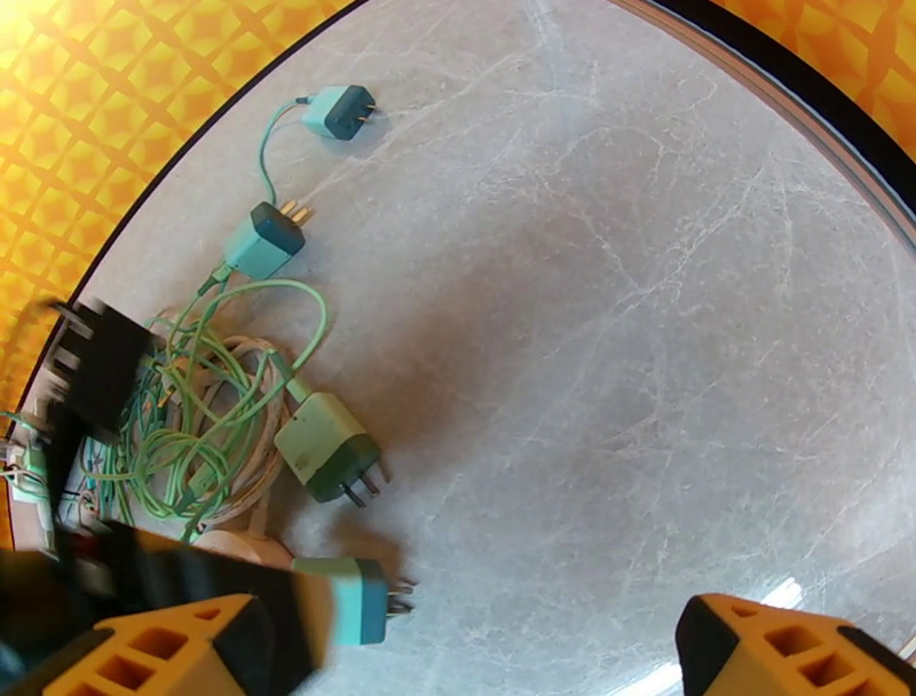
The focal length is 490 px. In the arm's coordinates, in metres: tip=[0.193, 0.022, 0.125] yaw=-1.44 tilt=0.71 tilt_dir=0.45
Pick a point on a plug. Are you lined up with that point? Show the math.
Plug: at (338, 112)
Going straight down, the gripper lands at: (558, 530)
Offset right in the picture ≈ -0.135 m
Offset up in the picture ≈ 0.268 m
Picture right, in the arm's axes = (cos(yaw), sin(yaw)) = (cos(-1.44), sin(-1.44)) = (0.130, -0.991)
Picture up, in the arm's axes = (-sin(yaw), cos(yaw)) = (0.991, 0.130)
Move = offset right × picture right + offset up × picture up = -0.135 × (0.130, -0.991) + 0.268 × (0.991, 0.130) = (0.248, 0.169) m
Goal = tip + move = (0.193, 0.022) + (0.248, 0.169) = (0.441, 0.191) m
Distance to move = √(0.248² + 0.169²) = 0.300 m
Lined up (within 0.02 m)? 0.300 ≥ 0.02, so no
